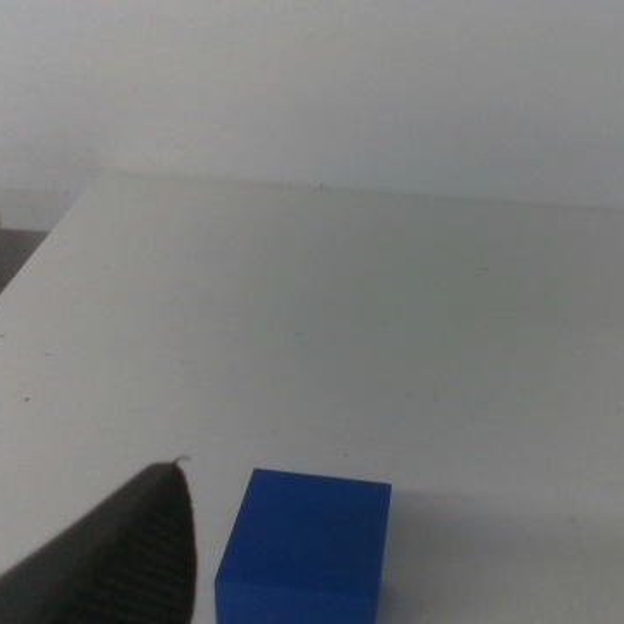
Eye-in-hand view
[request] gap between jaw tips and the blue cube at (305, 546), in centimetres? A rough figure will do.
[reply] 15
